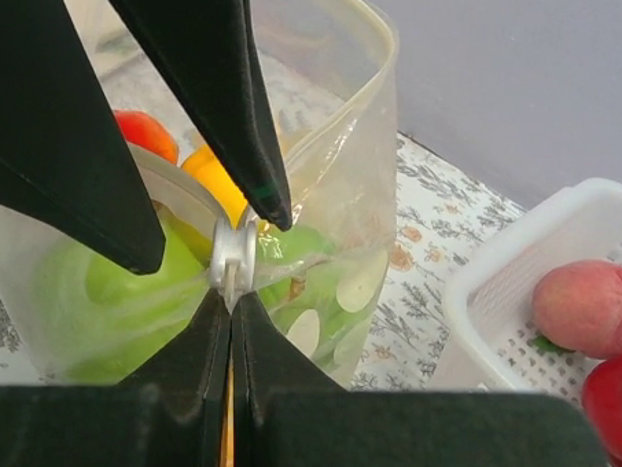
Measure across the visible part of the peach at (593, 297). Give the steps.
Actual size ≈ 6.7 cm
Edge pixels: (576, 349), (605, 261)
Size in the image = √((605 - 576)² + (349 - 261)²) = 93 px
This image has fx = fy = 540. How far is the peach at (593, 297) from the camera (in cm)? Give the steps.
Distance from the camera = focal length · actual size / size in the image = 540 · 6.7 / 93 = 38.9 cm
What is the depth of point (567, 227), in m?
0.392
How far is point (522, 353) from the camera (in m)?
0.410
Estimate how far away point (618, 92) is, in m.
0.486
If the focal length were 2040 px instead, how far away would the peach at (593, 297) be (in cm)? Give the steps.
Distance from the camera = focal length · actual size / size in the image = 2040 · 6.7 / 93 = 147.0 cm
